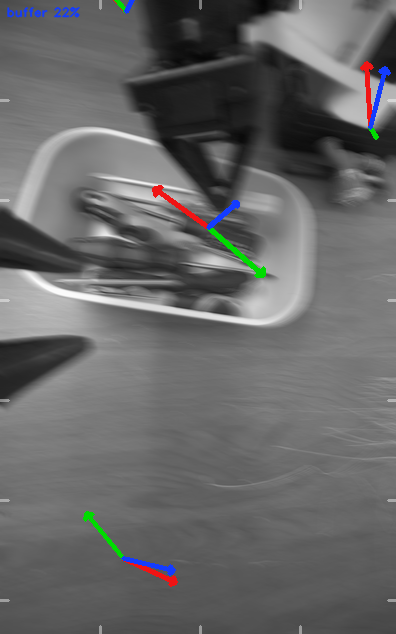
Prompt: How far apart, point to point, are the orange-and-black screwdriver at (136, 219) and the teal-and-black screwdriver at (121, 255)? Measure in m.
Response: 0.037 m

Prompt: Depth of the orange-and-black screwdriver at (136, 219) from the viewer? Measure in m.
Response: 0.217 m

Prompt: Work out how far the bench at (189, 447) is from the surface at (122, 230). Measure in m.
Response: 0.231 m

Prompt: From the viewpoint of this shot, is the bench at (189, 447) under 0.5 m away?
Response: yes

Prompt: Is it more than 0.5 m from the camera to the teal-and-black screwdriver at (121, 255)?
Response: no

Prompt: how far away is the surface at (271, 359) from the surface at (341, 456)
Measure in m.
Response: 0.139 m

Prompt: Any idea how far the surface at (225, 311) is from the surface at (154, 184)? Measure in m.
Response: 0.157 m

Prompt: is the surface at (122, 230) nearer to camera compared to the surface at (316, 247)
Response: yes

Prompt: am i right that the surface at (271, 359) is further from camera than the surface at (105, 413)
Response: yes

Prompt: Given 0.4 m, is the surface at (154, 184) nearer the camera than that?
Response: yes

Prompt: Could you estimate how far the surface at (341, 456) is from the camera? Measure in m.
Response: 0.264 m

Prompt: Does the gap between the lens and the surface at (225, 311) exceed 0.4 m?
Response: no

